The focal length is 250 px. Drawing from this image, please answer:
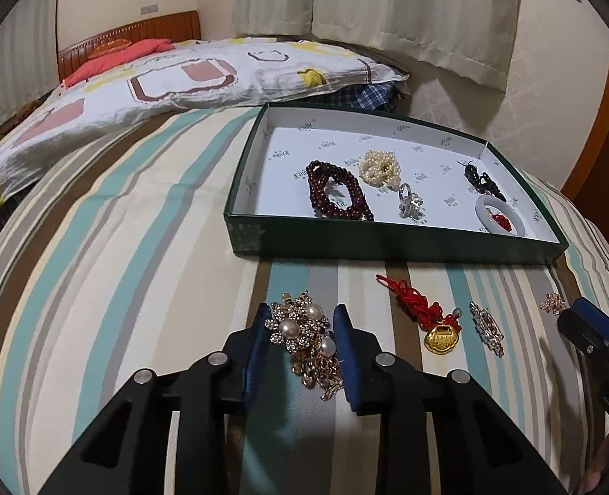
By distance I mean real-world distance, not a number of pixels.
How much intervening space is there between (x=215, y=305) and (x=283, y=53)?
31.04 inches

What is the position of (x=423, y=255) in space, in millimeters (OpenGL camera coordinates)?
(80, -6, -158)

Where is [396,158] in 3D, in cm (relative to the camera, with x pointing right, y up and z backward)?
(10.5, 10.1, -26.1)

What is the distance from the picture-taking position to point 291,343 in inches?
4.62

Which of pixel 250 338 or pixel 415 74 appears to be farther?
pixel 415 74

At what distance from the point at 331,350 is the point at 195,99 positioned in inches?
20.26

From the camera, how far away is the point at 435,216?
200 mm

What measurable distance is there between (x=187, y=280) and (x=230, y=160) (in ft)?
0.45

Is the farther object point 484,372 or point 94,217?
point 94,217

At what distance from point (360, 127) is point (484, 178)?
16.9 cm

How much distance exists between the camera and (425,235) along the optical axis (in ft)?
0.46

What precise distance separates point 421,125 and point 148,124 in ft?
1.35

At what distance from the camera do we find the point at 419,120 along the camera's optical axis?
0.906ft

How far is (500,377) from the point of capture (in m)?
0.11

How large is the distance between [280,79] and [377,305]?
0.60 metres

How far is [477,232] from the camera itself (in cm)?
13.9

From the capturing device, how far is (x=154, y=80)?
40.7cm

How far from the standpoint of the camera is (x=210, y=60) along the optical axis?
1.649 ft

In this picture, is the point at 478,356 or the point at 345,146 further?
the point at 345,146

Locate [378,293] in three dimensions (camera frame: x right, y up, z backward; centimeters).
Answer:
(4.4, -2.8, -14.5)

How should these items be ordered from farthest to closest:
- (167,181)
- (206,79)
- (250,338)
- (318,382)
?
1. (206,79)
2. (167,181)
3. (318,382)
4. (250,338)

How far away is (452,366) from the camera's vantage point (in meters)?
0.12

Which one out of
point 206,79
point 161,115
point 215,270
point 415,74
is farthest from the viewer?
point 415,74
